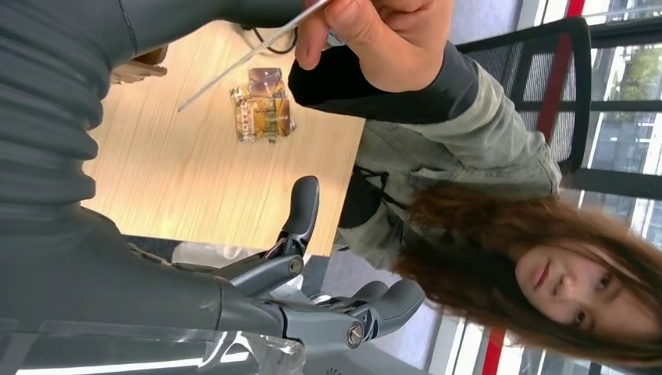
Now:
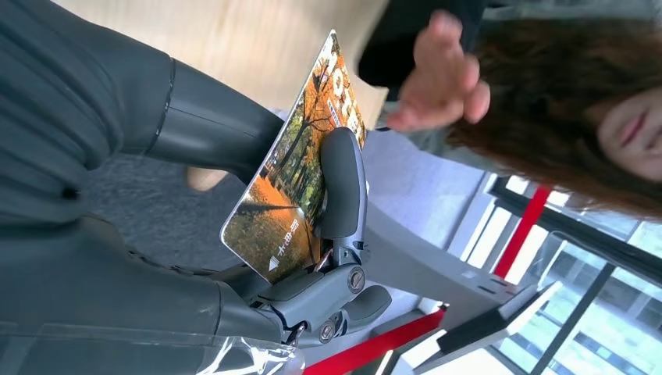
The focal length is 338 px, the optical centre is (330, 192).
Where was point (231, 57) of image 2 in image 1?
[188, 206]
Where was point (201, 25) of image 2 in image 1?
[160, 182]
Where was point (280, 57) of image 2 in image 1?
[235, 201]
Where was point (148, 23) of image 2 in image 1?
[111, 185]
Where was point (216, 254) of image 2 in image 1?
out of view
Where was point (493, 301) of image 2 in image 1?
out of view
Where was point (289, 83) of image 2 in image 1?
[244, 222]
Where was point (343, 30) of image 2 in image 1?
hidden
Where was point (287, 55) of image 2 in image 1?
[242, 199]
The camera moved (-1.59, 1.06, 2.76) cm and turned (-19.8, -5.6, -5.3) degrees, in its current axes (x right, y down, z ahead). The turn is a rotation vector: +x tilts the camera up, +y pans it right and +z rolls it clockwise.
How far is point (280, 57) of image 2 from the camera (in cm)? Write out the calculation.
In image 1: (235, 201)
Lens distortion: small
Without the rotation = (235, 201) rotated by (19.8, 5.6, 5.3) degrees = (271, 74)
Parallax in y = 74 - 57 = 17 px
Pixels from centre = 74 - 192 = -118 px
Depth = (focal length * move down - pixels from centre * move ahead) / parallax = (338 * 1.06 - (-118) * 2.76) / 17 = (358.28 - (-325.68)) / 17 = 683.96 / 17 = 40.2 cm
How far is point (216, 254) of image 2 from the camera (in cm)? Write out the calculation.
In image 1: out of view, so can't triangulate
Estimated depth: about 145.9 cm
